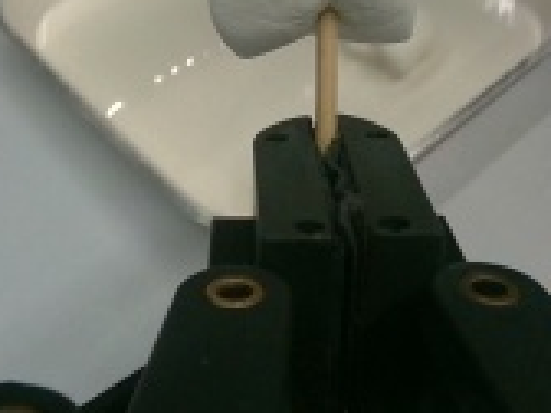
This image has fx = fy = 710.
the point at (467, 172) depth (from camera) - 20.5 cm
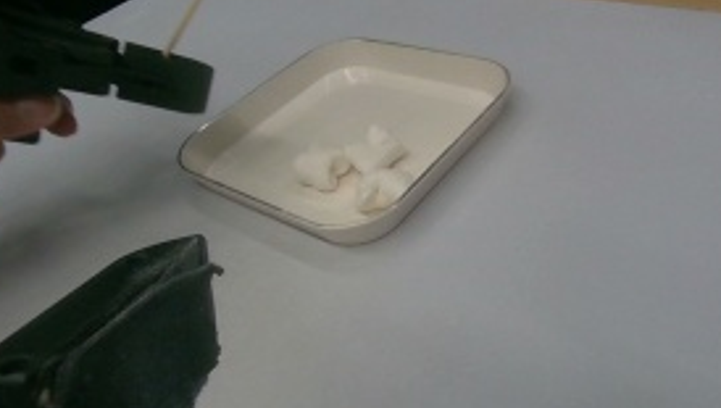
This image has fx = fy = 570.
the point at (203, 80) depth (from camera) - 28.4 cm
